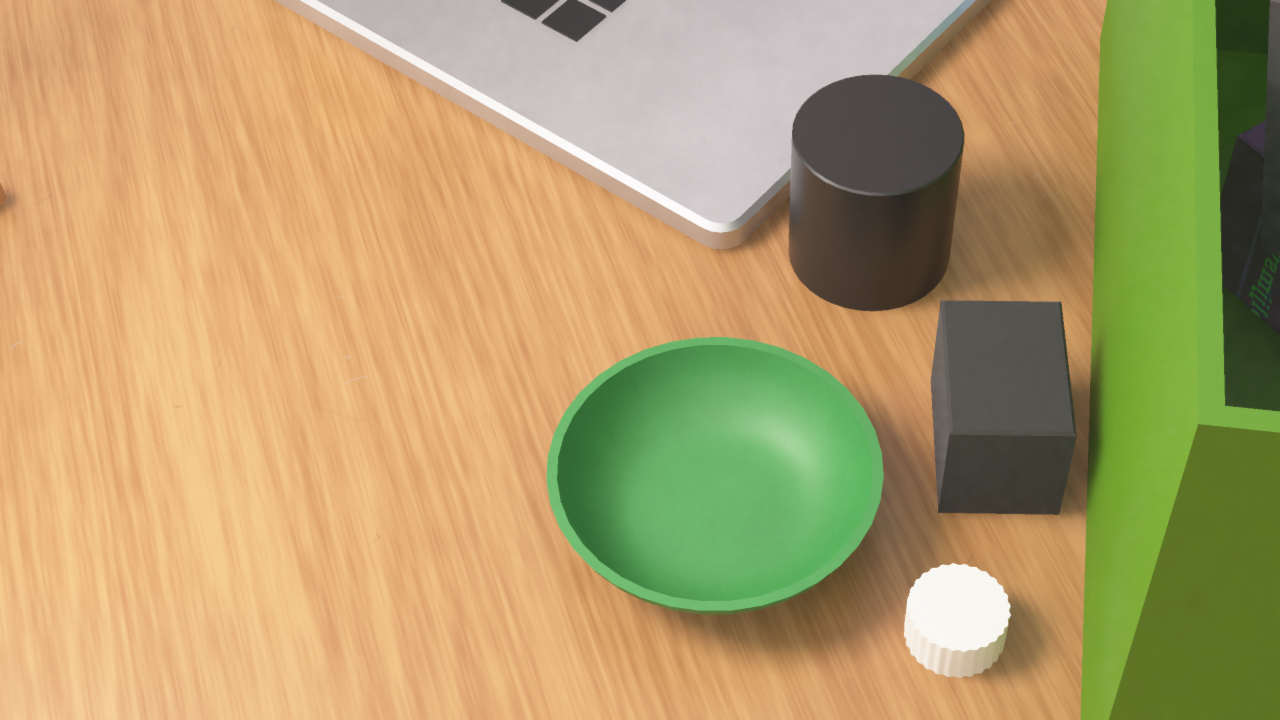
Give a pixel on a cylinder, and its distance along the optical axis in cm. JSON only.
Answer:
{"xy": [873, 191], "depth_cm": 57.7}

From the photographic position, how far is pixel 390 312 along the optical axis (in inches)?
24.61

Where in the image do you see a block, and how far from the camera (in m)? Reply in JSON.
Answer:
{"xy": [1001, 407], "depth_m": 0.543}

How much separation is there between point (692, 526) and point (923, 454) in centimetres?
7.3

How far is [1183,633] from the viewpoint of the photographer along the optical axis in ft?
1.418

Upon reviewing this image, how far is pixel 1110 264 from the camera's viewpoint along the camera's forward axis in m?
0.573

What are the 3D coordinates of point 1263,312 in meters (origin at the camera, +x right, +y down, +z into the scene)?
(0.190, -0.014, 0.603)

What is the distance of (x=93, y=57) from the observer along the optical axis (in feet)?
2.314

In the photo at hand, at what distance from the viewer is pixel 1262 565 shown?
1.338 ft

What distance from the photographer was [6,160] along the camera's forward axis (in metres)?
0.674

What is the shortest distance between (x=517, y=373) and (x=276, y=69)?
16.6cm

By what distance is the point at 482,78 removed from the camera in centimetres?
67.4

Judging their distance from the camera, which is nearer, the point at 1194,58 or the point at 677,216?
the point at 1194,58

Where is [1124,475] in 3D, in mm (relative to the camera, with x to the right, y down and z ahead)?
(119, 28, 485)

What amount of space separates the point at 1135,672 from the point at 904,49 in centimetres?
28.8

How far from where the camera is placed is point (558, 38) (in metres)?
0.685

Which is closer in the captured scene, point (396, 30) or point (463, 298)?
point (463, 298)

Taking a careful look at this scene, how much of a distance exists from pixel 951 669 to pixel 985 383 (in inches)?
3.12

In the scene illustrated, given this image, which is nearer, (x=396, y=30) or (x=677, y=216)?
(x=677, y=216)
